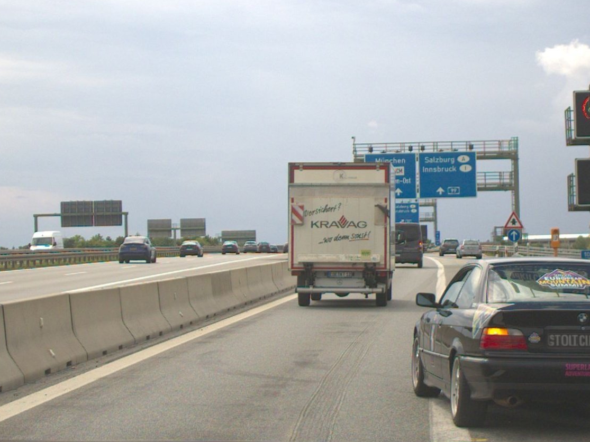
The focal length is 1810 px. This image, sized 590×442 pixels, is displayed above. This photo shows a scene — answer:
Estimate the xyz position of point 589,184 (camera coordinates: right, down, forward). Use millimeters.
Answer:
(9820, -1201, 61040)

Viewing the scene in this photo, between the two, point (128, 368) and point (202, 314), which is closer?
point (128, 368)

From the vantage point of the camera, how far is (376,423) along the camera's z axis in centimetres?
1486

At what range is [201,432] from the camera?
1407cm

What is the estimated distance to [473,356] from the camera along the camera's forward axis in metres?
14.3

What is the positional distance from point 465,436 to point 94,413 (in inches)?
138

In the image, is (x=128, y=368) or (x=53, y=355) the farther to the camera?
(x=128, y=368)

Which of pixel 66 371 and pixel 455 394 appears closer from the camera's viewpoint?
pixel 455 394

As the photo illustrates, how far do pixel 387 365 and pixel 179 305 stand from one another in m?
8.48

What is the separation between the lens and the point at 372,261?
38122 mm

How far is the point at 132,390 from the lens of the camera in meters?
17.9

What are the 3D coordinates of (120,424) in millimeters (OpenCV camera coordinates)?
(-1420, 1644, 14675)

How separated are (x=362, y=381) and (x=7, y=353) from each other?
3.85m

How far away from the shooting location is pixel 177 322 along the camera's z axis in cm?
2855

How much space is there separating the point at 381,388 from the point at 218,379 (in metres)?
2.00

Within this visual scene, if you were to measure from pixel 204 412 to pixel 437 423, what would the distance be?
7.11 ft

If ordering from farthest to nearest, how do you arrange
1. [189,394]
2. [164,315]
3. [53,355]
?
[164,315] → [53,355] → [189,394]

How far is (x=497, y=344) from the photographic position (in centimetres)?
1326

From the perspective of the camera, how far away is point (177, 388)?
18.1m

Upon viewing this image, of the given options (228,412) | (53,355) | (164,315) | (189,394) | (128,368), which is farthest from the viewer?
(164,315)

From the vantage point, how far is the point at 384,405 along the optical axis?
53.6ft

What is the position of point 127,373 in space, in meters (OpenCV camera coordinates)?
(-1.87, 1.70, 20.21)

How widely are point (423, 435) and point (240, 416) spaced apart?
6.44 feet
